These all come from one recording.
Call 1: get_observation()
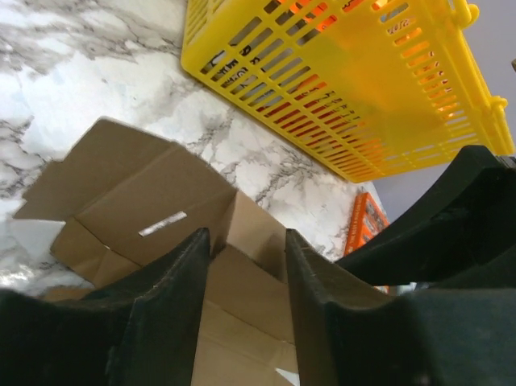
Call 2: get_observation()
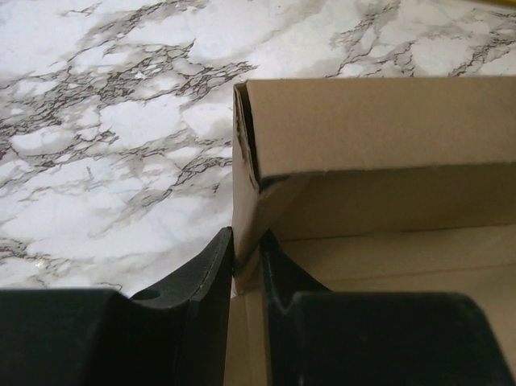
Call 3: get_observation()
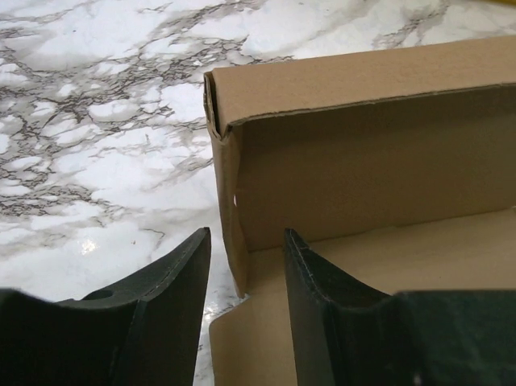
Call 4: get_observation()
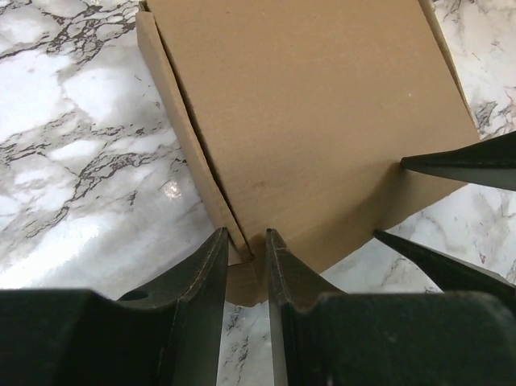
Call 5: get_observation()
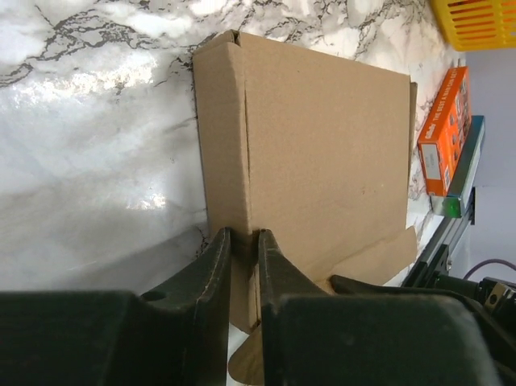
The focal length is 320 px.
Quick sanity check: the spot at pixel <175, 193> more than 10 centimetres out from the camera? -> Yes
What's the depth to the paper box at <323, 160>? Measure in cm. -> About 17.9 centimetres
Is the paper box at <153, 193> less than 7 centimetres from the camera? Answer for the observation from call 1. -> No
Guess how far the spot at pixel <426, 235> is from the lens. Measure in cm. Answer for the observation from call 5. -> About 46.5 centimetres
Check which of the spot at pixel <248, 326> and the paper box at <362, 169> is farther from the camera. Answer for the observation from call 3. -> The spot at pixel <248, 326>
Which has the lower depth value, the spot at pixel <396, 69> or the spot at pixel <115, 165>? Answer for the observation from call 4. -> The spot at pixel <115, 165>
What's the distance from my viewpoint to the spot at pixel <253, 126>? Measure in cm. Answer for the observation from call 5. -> About 13.7 centimetres
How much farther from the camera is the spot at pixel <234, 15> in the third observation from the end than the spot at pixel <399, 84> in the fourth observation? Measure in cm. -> 10.7 centimetres
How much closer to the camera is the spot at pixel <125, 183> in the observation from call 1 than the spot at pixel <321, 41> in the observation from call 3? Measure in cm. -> 14.4 centimetres
